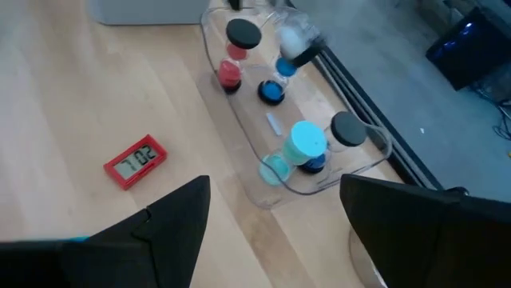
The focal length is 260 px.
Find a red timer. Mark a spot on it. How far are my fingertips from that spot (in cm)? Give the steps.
Where the fingertips would meet: at (279, 187), depth ≈ 10.9 cm
Red timer: at (130, 166), depth ≈ 29.7 cm
Ahead = object depth - fingertip depth = 29.7 - 10.9 = 18.8 cm
Right of the fingertips ≈ -15.3 cm
Down from the fingertips ≈ 0.9 cm
Distance = √(ahead² + right² + down²) = √(18.8² + (-15.3)² + 0.9²) = 24.3 cm
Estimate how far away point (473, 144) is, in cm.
201.6
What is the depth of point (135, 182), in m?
0.300
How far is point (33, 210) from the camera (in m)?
0.258
